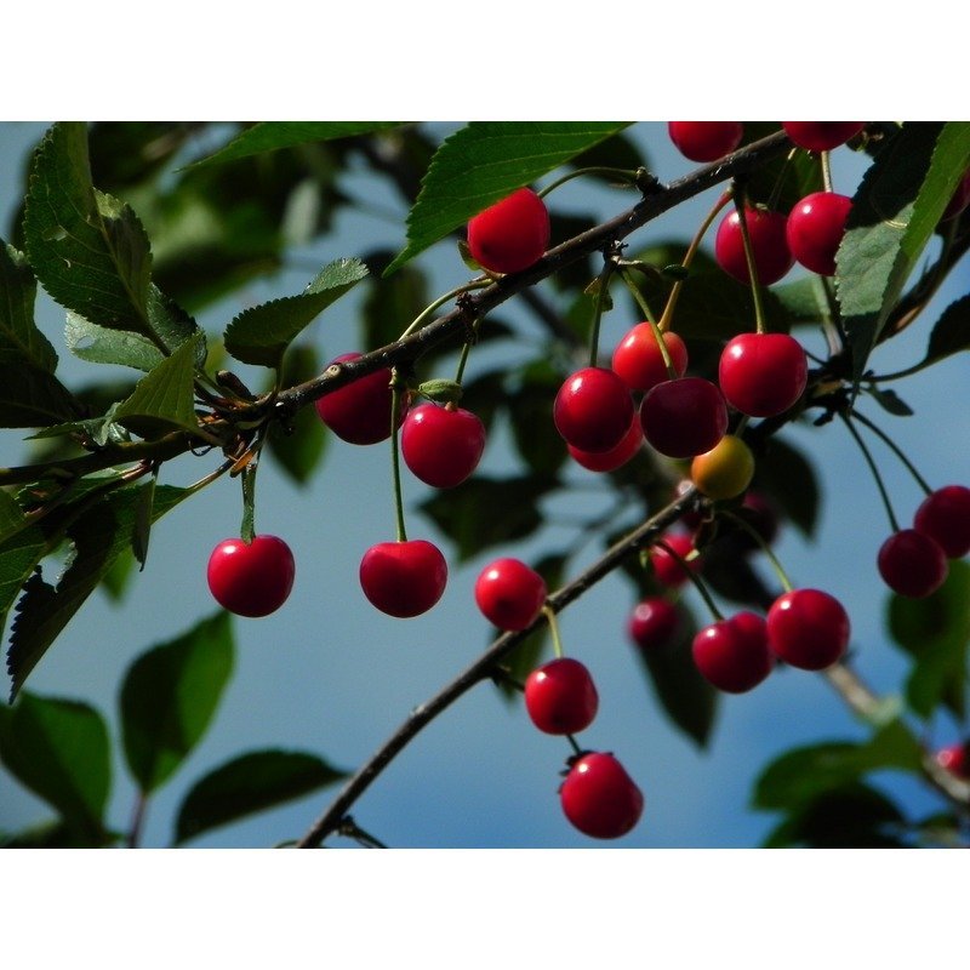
distance between the drooping cherry at (404, 576) and the cherry at (360, 406): 39 mm
line length the cherry stem at (397, 452) to the green leaf at (491, 170): 66 mm
range the spot at pixel (922, 548) to the spot at pixel (828, 397): 46 mm
proximity winner the spot at pixel (828, 397) vs the cherry stem at (397, 452): the cherry stem at (397, 452)
estimated 3D distance, the spot at pixel (564, 688) to the spot at pixel (27, 483): 167 mm
